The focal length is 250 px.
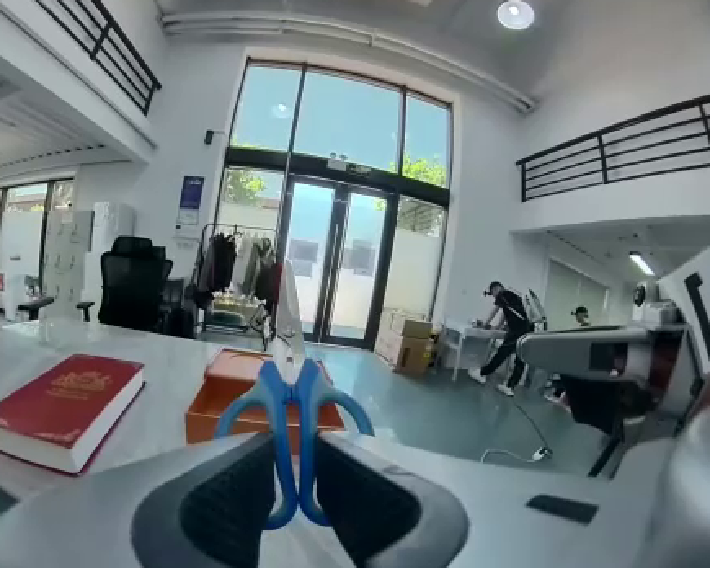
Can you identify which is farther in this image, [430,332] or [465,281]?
[465,281]

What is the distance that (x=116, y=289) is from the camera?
1.32m

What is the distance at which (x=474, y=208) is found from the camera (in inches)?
154.16

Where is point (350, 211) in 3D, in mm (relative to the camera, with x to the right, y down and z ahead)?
(-51, -1076, 3663)

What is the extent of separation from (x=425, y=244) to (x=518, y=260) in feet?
5.76

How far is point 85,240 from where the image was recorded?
1940 mm

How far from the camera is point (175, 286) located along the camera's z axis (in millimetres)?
2492

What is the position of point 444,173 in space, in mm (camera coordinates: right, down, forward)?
(1545, -1842, 4096)

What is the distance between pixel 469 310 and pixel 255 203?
142.89 inches

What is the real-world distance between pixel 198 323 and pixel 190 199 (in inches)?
66.76

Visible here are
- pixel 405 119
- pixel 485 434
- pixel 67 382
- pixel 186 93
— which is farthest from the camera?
pixel 405 119

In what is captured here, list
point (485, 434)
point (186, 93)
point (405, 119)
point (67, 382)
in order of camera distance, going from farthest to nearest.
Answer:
point (405, 119), point (186, 93), point (485, 434), point (67, 382)

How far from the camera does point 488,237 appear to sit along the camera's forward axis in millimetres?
3997

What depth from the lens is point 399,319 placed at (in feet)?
10.41

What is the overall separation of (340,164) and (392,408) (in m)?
3.26

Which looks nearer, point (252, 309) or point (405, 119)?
point (252, 309)

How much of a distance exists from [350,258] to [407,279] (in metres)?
0.98

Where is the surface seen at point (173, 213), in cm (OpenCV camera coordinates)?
(-230.3, -101.6, 263.8)

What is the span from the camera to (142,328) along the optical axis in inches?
53.07

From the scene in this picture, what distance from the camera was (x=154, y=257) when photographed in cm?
153.1

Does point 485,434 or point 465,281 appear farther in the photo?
point 465,281

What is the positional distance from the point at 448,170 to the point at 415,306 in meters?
2.33

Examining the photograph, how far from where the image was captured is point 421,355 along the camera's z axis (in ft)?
10.25
